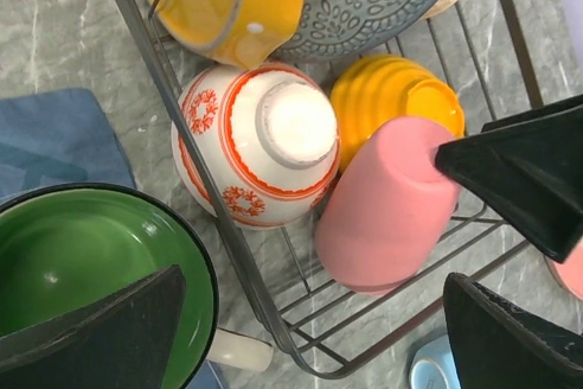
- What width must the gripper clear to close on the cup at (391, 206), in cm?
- roughly 6.6 cm
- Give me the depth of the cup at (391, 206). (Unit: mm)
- roughly 250 mm
